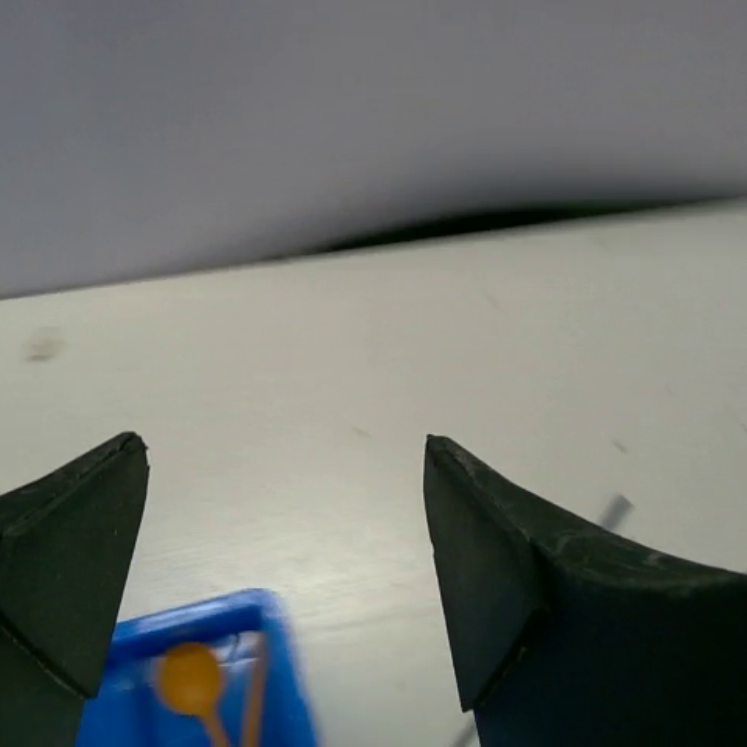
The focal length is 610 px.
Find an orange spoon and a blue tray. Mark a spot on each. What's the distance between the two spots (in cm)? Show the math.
Orange spoon: pixel (189, 673), depth ≈ 37.7 cm
Blue tray: pixel (126, 716), depth ≈ 37.5 cm
Gap in the image plane ≈ 4.7 cm
Depth gap = 37.7 - 37.5 = 0.2 cm
Distance = √(gap in the image plane² + depth gap²) = √(4.7² + 0.2²) = 4.7 cm
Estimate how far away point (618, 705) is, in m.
0.06
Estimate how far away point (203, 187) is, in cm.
46.4
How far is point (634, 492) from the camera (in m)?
0.45
